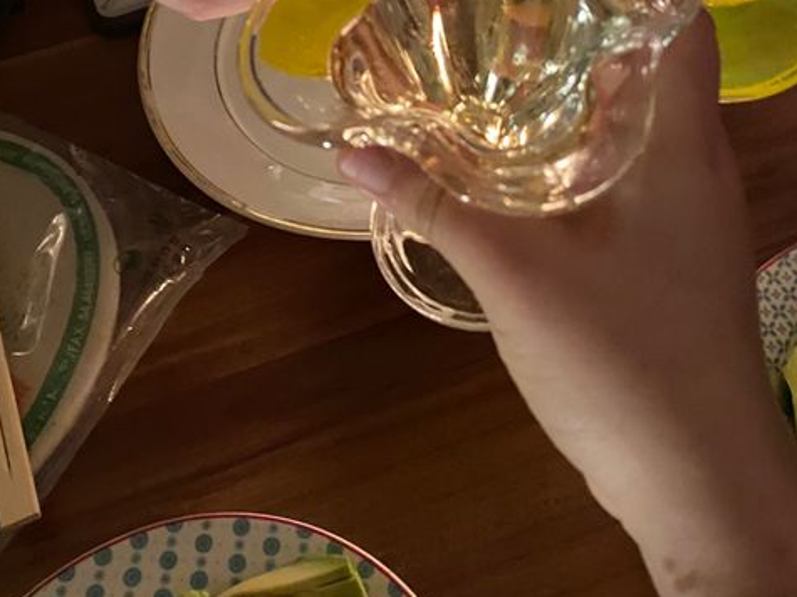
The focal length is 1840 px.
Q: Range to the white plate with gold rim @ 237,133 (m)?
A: Approximately 0.696 metres
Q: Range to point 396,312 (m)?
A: Approximately 0.661 metres
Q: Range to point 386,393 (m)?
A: Approximately 0.642 metres
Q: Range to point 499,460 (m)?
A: Approximately 0.625 metres
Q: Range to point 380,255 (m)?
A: Approximately 0.667 metres
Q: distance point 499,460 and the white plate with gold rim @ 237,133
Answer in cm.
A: Approximately 16.2 centimetres
